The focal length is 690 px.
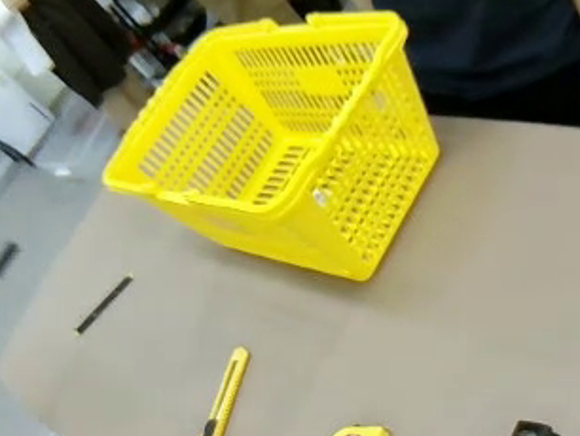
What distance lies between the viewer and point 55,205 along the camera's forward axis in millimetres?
3521

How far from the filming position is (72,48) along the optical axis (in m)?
2.293

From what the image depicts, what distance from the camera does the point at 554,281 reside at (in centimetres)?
61.7

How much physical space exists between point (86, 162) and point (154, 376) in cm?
272.7

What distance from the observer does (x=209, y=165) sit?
93.1cm

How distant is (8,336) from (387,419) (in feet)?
9.441

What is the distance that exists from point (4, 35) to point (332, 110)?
1776mm

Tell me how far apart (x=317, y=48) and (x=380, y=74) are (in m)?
0.160

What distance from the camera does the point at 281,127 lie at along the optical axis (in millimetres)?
978

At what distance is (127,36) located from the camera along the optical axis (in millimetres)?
2458

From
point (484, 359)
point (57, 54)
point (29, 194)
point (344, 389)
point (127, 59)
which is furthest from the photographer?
point (29, 194)

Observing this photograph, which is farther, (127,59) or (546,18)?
(127,59)

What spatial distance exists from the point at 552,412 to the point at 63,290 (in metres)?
0.867

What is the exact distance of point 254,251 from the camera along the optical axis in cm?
86.0

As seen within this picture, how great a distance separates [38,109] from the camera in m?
3.925

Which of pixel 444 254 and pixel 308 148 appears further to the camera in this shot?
pixel 308 148

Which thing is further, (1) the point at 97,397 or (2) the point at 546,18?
(1) the point at 97,397

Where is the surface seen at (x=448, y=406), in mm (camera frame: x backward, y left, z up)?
(-606, -145, -173)

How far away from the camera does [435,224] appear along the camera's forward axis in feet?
2.446

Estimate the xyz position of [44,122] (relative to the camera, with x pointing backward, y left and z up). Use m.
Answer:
(-3.949, 1.469, 0.596)

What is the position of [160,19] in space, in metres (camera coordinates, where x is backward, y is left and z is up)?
(-3.096, 0.611, 0.924)

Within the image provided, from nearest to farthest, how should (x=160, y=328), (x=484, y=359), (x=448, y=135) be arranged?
(x=484, y=359) < (x=448, y=135) < (x=160, y=328)

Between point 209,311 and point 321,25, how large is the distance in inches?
15.10
